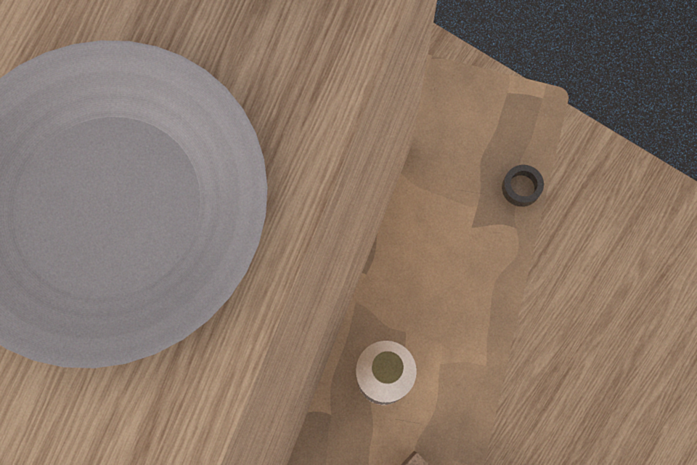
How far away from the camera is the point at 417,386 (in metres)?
0.940

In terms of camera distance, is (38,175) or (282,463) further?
(282,463)

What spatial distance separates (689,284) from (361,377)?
1.400 ft

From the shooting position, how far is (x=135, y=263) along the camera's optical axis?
473 millimetres

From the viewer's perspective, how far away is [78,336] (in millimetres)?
453

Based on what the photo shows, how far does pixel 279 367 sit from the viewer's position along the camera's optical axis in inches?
21.46

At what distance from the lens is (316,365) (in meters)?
0.826

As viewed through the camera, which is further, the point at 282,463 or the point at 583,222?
the point at 583,222

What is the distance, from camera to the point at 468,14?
5.782 feet

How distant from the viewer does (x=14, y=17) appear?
51.5 cm

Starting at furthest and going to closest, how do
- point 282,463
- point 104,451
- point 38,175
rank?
point 282,463, point 38,175, point 104,451

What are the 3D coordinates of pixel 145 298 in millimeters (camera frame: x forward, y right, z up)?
(464, -116, -38)

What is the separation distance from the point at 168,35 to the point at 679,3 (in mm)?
1543

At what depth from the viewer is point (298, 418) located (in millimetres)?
837

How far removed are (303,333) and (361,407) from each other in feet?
1.173

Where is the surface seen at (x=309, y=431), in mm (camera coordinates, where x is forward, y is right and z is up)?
(930, -44, -228)

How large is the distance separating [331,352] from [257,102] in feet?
1.653
